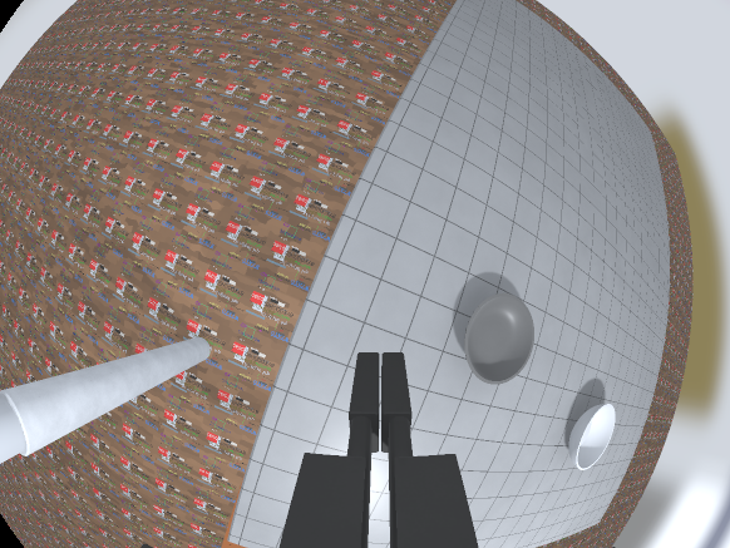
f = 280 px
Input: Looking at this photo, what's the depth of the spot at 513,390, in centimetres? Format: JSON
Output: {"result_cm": 24.4}
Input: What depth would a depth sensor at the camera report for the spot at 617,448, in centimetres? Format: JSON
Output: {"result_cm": 28.3}
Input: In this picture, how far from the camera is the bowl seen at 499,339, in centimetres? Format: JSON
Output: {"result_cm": 24.2}
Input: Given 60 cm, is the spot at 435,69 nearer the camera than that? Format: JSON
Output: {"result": true}
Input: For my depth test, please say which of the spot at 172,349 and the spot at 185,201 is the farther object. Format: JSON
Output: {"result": "spot at 185,201"}
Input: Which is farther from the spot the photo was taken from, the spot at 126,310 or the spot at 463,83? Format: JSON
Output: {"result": "spot at 126,310"}
